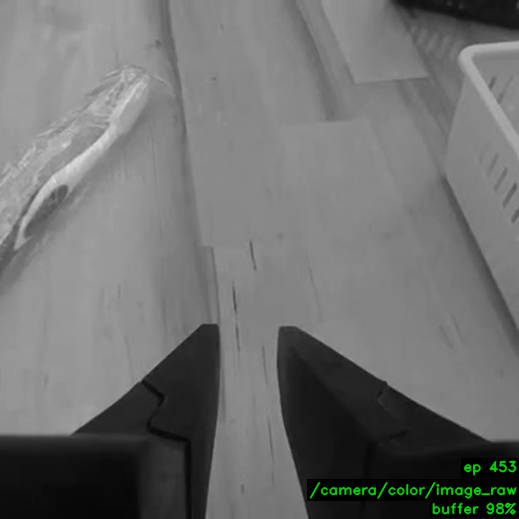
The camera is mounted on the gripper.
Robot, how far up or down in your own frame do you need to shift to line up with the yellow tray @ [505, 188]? Up by 23 millimetres.
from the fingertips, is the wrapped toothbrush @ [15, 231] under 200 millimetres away Yes.
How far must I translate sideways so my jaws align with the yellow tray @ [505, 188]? Right by 92 millimetres.
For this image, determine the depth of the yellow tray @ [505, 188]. Approx. 163 millimetres.
